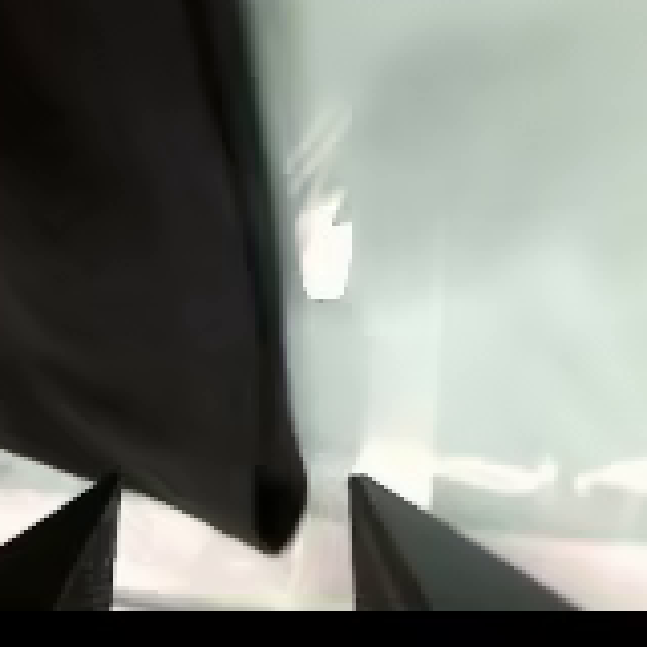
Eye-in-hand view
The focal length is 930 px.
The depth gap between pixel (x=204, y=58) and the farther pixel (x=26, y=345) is 93 millimeters.
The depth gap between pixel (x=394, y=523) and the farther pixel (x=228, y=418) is 72 millimeters.
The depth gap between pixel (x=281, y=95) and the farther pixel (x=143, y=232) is 38 millimeters.
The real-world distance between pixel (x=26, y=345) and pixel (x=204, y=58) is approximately 124 millimeters.
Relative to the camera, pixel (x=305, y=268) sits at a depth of 190 millimeters.
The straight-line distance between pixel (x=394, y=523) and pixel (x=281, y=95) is 78 millimeters.
